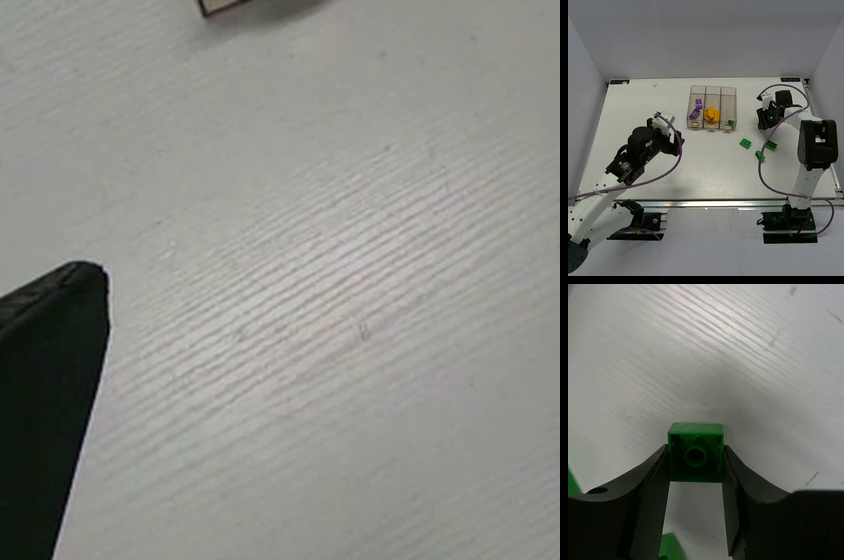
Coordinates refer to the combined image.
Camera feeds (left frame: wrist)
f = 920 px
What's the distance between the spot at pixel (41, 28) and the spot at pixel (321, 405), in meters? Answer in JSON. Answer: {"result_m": 0.206}
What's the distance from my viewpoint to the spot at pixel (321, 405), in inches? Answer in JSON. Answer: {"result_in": 14.2}
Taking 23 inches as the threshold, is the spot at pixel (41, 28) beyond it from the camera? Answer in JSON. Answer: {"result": false}
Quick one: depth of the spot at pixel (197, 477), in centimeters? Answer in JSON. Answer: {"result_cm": 35.9}
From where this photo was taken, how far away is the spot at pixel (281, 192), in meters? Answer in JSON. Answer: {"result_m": 0.381}
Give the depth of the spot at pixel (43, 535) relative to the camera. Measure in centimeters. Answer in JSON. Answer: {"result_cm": 13.0}
